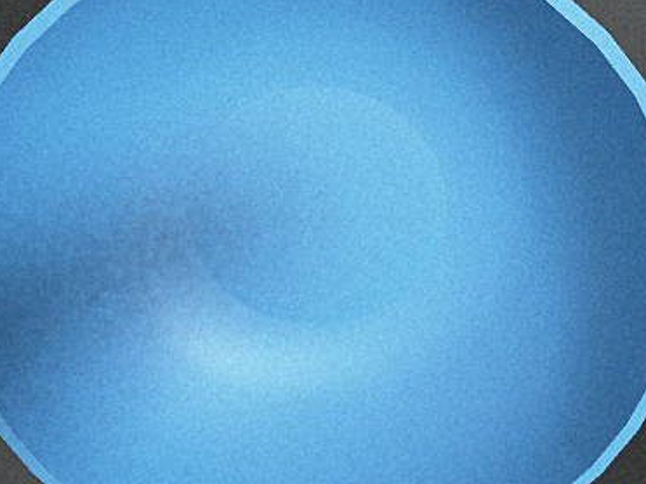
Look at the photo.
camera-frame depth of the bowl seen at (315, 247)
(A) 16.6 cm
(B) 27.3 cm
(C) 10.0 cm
(B) 27.3 cm
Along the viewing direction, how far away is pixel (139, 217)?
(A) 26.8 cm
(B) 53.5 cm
(A) 26.8 cm
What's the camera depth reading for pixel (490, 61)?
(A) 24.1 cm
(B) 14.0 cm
(A) 24.1 cm
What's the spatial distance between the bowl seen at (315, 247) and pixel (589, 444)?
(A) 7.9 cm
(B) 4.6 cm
(A) 7.9 cm
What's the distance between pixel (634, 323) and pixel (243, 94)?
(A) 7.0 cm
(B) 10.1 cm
(B) 10.1 cm
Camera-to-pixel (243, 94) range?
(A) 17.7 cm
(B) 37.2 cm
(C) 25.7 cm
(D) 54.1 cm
(C) 25.7 cm
